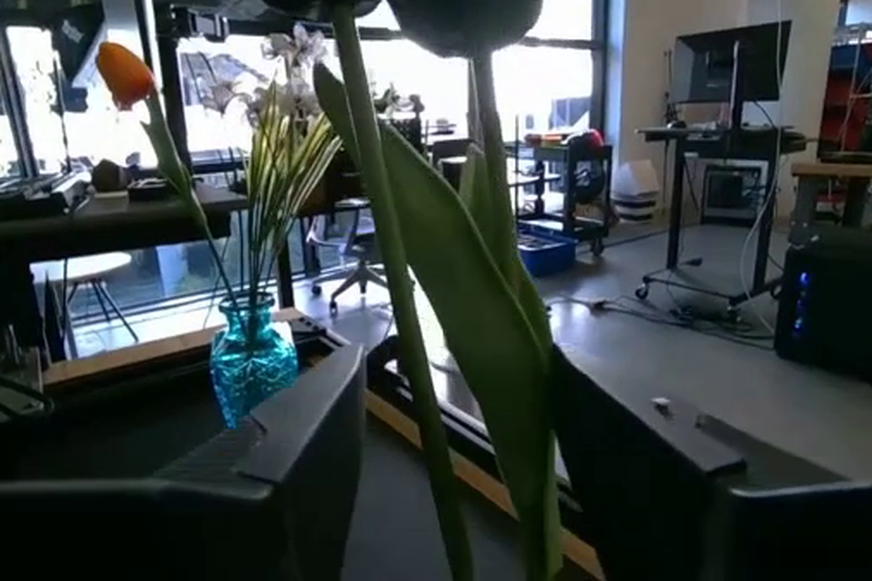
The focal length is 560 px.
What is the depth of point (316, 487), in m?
0.071
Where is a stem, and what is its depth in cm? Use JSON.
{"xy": [369, 143], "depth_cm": 10.7}
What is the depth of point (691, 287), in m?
3.215
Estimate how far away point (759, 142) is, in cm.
275.3
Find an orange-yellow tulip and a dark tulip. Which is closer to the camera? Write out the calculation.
Orange-yellow tulip: pixel (123, 71), depth ≈ 40.2 cm
Dark tulip: pixel (464, 2), depth ≈ 11.2 cm
Depths: 11.2 < 40.2
Closer to the camera: dark tulip
